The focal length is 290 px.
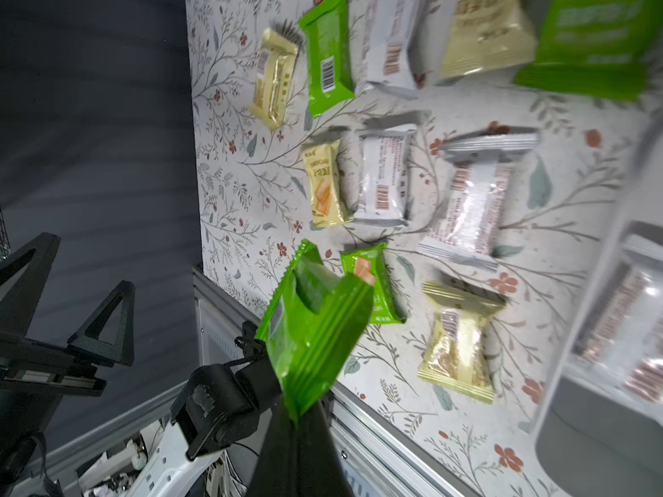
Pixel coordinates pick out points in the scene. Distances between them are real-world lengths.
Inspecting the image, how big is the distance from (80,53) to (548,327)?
0.61 m

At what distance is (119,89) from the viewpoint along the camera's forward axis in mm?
413

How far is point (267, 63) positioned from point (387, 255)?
0.23 m

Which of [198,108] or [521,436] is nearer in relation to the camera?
[521,436]

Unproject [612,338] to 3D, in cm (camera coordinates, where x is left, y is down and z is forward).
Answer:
(-15.0, 4.5, 17.2)

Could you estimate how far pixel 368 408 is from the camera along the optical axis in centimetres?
34.0

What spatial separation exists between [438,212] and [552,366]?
0.12 metres

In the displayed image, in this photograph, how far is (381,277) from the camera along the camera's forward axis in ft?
0.90

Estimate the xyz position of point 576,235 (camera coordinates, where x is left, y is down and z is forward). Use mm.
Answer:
(-145, -7, 189)

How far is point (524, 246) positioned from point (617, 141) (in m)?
0.07

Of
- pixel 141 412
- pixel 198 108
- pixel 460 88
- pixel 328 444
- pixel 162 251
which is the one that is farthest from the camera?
pixel 141 412

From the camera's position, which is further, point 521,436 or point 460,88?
point 521,436

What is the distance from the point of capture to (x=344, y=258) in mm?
295

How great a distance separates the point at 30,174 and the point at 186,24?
1.066 ft

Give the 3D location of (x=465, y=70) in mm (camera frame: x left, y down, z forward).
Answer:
(-86, -108, 197)

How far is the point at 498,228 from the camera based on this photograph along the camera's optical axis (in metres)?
0.22

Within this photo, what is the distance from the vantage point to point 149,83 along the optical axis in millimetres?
441

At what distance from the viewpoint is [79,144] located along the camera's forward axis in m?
0.39

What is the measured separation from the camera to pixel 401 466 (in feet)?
1.05

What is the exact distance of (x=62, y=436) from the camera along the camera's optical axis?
48.9 cm

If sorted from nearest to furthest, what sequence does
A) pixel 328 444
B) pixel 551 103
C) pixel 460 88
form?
1. pixel 328 444
2. pixel 551 103
3. pixel 460 88

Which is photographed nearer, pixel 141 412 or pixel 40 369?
pixel 40 369

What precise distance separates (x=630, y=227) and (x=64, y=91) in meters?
0.60
